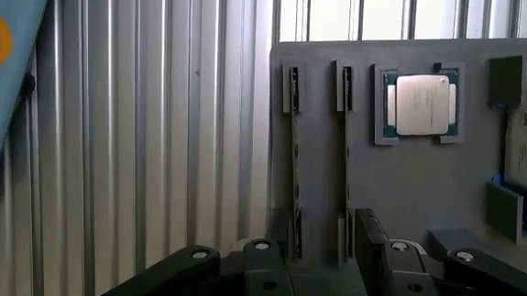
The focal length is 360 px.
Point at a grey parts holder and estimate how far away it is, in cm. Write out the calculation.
Location: (422, 184)
Edges: (272, 151), (501, 156)
Size in pixels = sqrt((501 - 272)**2 + (156 - 151)**2) = 229 px
Actual size ~ 17.1 cm
Depth = focal length * actual size / size in pixels = 360 * 17.1 / 229 = 26.9 cm
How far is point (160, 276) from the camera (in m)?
0.088
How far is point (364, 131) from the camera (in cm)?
26.5
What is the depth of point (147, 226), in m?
0.278
